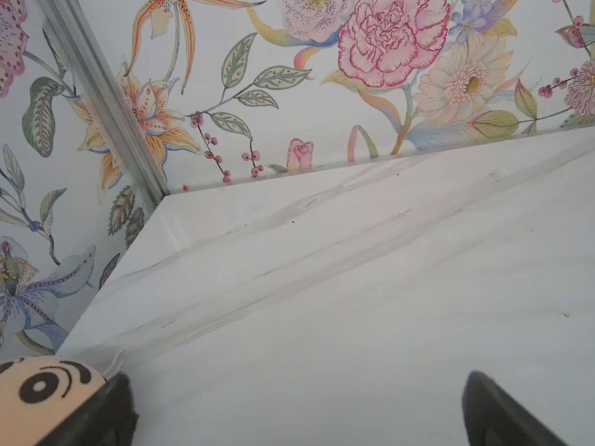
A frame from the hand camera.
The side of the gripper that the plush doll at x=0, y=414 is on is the left.
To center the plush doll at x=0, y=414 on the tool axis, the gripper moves 7.4 inches to the left and 4.8 inches down.
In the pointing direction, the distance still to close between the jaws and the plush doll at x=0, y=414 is 3.0 inches.
